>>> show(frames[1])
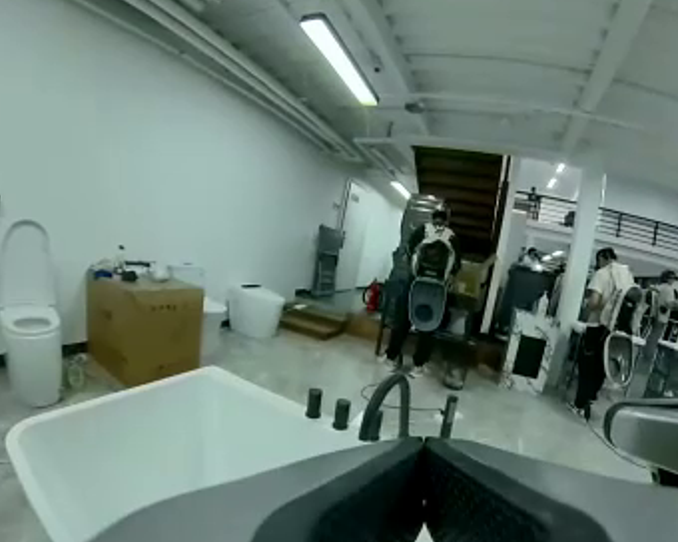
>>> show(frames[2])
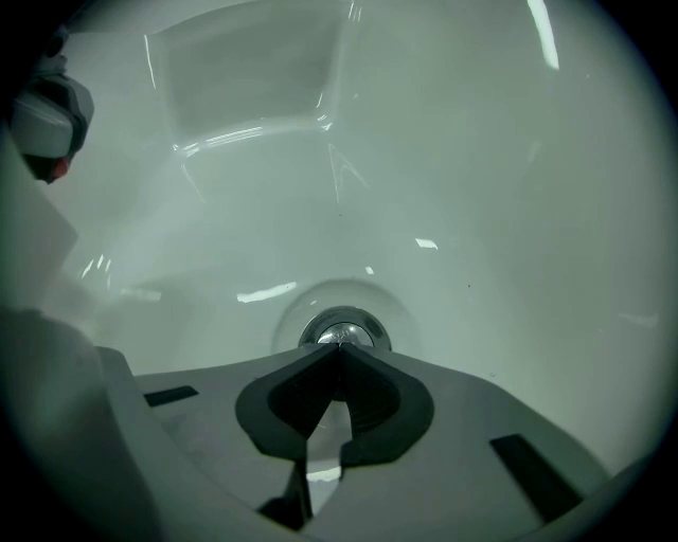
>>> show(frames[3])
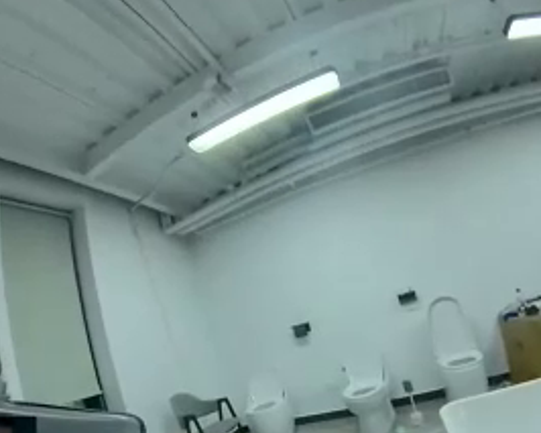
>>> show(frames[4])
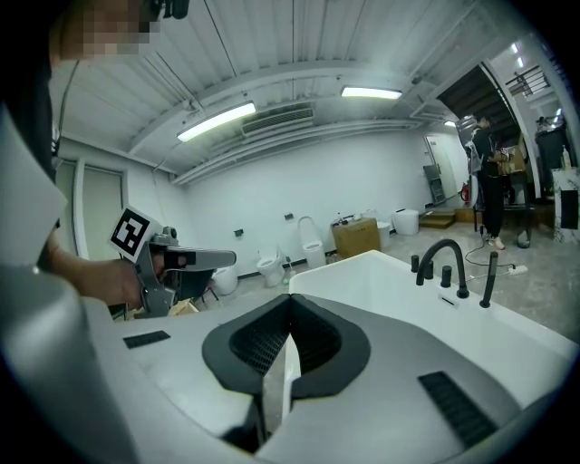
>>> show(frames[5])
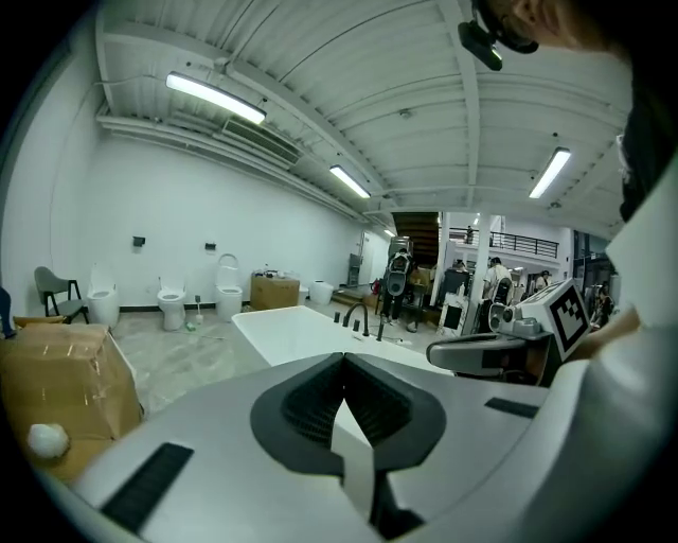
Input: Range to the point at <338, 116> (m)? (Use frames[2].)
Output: 0.33
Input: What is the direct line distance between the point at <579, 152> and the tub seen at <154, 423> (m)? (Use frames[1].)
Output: 4.21
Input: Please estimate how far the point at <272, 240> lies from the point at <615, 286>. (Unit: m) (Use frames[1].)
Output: 3.82
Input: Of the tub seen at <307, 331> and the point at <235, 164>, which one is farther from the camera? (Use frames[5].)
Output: point at <235, 164>
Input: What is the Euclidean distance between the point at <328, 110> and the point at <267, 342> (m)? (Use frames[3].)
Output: 2.42
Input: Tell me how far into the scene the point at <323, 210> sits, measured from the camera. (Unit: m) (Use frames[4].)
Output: 2.89
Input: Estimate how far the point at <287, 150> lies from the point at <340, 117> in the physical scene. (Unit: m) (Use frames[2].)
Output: 0.17
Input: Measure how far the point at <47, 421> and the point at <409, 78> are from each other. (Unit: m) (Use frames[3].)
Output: 3.01
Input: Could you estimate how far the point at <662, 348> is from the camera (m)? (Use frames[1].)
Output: 2.14
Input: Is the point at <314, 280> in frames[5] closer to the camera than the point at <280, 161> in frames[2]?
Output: nope
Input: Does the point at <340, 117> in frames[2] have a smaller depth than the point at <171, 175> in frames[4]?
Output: yep
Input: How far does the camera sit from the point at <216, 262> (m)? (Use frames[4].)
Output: 0.19
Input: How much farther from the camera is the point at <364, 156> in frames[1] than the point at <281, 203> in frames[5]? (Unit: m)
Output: 1.41
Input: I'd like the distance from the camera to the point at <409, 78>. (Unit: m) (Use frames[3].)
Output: 2.53
